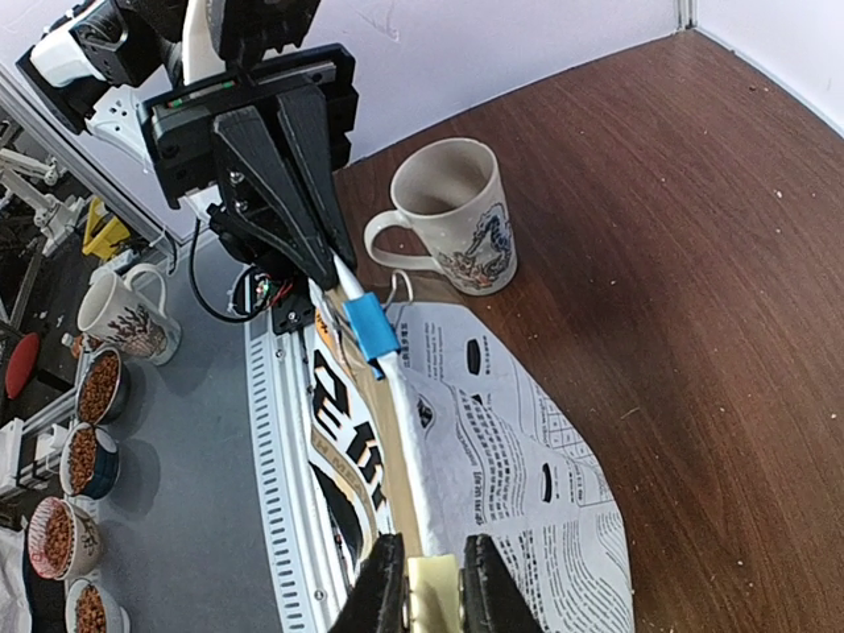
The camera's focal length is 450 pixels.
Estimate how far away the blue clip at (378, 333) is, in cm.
14.6
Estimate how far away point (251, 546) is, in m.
0.398
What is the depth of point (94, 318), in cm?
49.2
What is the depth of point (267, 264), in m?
0.513
